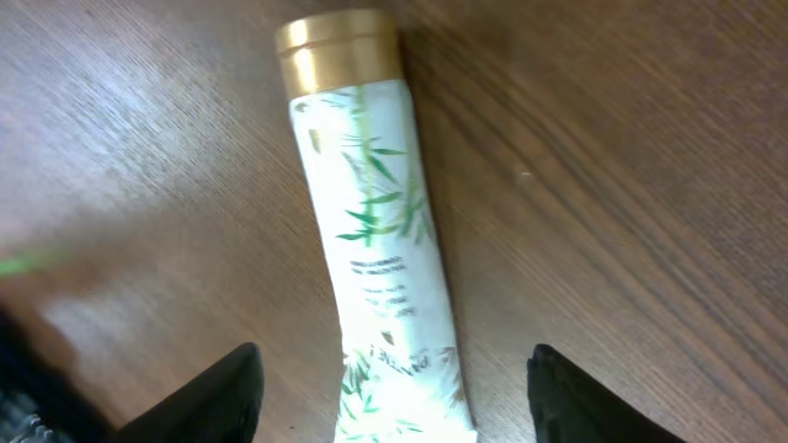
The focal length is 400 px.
Q1. In gripper-forward terms, how far away is the tube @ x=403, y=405 from the tips (inches)?
A1. 2.3

Q2. lateral offset of the tube from the end effector's fingertips. Measure in inches. Count right as positive.
A2. 0.2

Q3. Looking at this wrist-camera photo, should the end effector go up or down to be pointed right at the tube?
A3. down

